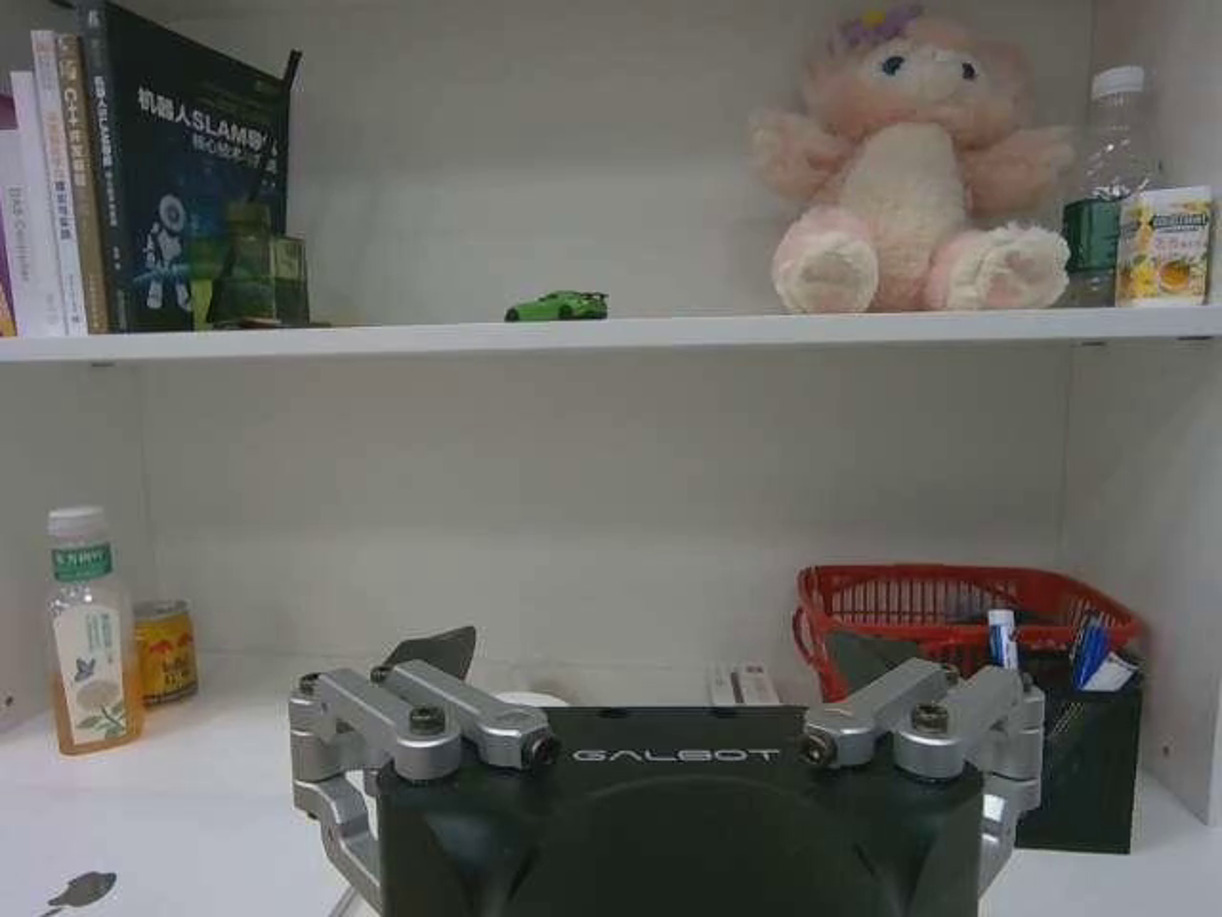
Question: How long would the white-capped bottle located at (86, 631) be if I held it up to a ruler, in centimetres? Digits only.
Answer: 20.7

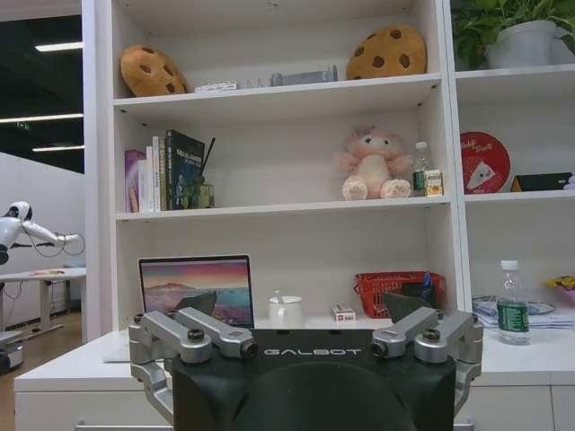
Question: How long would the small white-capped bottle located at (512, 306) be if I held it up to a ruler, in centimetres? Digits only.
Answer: 17.9

